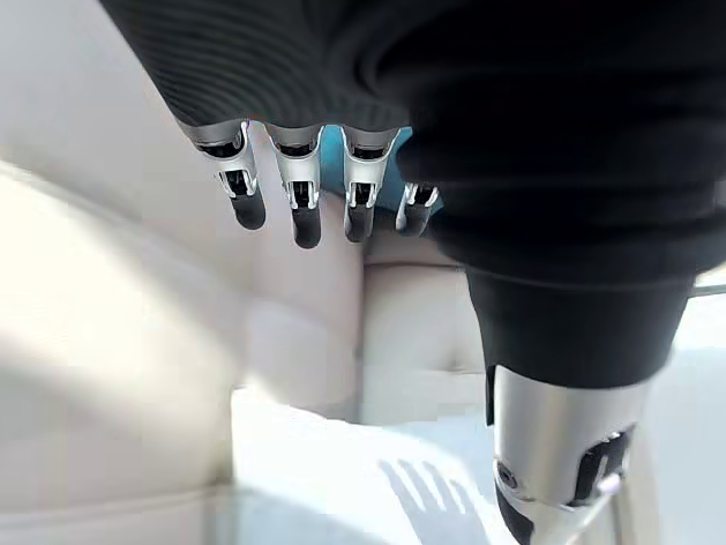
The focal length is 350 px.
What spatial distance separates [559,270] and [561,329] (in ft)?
0.037

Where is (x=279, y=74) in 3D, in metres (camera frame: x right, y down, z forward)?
(-0.016, -0.037, 0.068)

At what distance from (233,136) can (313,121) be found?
0.130ft

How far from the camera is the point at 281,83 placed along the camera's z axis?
0.071 metres

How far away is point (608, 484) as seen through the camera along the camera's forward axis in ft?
0.225

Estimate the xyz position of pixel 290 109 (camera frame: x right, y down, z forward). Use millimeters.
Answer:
(-16, -37, 80)

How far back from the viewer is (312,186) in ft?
0.558

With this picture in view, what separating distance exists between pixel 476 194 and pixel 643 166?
0.021m

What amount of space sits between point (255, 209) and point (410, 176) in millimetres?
125

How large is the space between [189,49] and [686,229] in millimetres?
85

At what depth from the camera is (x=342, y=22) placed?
0.164 feet

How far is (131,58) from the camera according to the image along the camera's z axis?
0.994 ft

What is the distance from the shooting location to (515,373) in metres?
0.064

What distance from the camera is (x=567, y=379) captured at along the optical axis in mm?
59

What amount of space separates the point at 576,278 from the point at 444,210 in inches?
0.96

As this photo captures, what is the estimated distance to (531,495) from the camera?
7.2cm

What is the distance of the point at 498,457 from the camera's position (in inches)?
2.88

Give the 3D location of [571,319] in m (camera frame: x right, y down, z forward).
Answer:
(0.033, 0.007, 0.054)

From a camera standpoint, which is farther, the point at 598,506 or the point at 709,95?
the point at 598,506

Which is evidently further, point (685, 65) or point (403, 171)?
point (403, 171)

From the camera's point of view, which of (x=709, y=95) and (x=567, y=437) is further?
(x=567, y=437)
